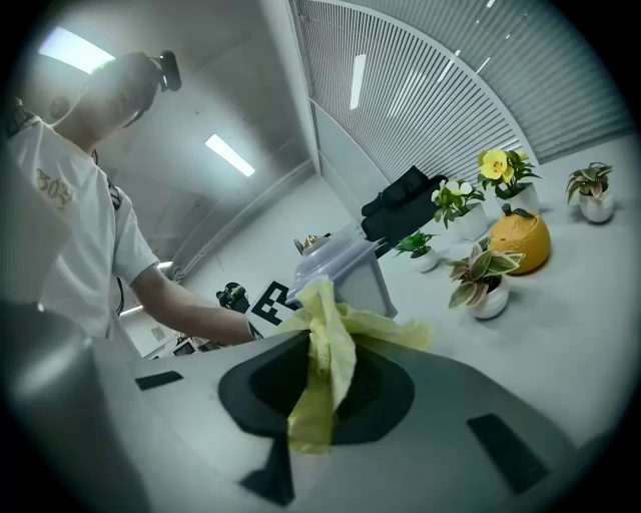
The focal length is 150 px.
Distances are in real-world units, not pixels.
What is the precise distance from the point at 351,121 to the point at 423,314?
1.56 m

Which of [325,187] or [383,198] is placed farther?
[325,187]

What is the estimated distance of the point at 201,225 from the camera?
3.25 meters

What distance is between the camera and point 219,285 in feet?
12.75

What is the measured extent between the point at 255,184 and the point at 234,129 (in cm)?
145.1

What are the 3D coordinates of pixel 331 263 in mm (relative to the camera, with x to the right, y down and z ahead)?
(7, 5, 88)

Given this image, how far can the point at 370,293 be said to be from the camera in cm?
9.5

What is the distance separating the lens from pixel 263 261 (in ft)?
12.29

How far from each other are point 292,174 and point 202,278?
3974mm

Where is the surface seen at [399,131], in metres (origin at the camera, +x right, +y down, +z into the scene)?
(0.517, -0.794, 0.743)

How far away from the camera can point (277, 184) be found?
332.9cm

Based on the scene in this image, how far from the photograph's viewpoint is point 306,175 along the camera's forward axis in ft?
11.54

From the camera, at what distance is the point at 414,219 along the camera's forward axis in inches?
33.52

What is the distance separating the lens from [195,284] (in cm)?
397.0

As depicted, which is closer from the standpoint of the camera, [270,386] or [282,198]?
[270,386]

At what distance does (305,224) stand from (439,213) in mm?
3455

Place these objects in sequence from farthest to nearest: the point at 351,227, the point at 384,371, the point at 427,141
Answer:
the point at 351,227, the point at 427,141, the point at 384,371

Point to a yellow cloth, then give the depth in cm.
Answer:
(328, 352), 8.7 cm
